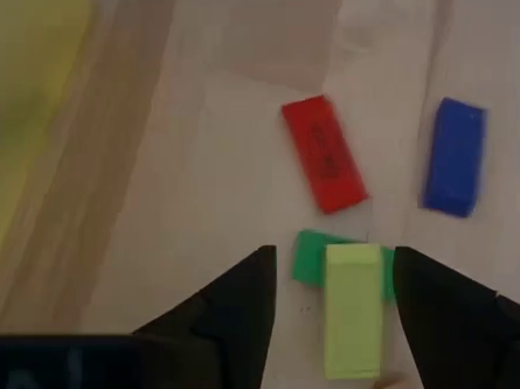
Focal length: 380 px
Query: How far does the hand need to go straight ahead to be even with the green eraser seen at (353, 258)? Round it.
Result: around 0.03 meters
